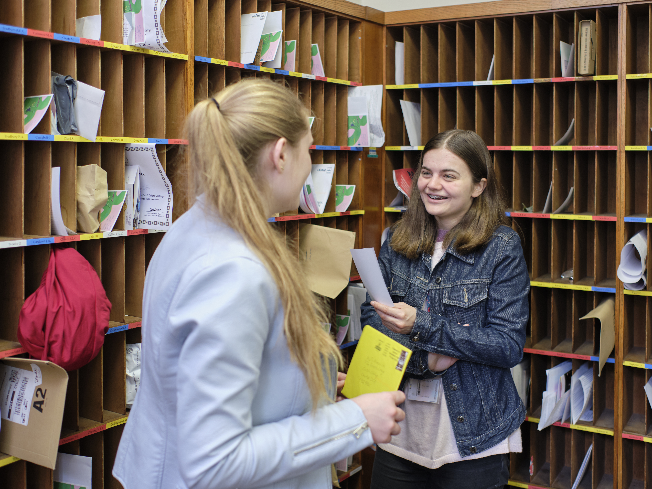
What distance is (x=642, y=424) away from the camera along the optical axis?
2775 millimetres

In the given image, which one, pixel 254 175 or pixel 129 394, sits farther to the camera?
pixel 129 394

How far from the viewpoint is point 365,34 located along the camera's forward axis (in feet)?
9.68

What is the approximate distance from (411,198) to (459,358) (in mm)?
586

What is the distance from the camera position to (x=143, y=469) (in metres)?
1.16

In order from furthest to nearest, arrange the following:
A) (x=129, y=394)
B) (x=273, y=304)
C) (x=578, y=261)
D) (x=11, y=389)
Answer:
(x=578, y=261) > (x=129, y=394) > (x=11, y=389) > (x=273, y=304)

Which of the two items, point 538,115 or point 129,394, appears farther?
point 538,115

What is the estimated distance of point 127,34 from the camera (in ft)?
6.31

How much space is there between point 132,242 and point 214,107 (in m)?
1.11

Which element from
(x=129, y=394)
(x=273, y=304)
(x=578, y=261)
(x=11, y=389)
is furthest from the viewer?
(x=578, y=261)

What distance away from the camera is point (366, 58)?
2.97 meters

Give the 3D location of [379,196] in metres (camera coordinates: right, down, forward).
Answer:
(0.26, -0.23, 3.12)

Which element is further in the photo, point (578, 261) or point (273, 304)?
point (578, 261)

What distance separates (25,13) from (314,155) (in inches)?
50.8

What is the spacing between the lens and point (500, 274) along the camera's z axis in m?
1.93

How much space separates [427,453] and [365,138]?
144 centimetres

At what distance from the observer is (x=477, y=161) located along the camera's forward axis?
2.05 meters

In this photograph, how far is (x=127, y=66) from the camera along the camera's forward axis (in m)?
2.05

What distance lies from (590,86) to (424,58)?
0.76 metres

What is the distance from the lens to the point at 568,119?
2989 millimetres

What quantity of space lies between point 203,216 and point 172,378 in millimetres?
279

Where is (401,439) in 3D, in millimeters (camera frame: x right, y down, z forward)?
(236, 614, 2016)

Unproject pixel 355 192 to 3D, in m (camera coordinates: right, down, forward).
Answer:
(0.14, -0.24, 2.99)
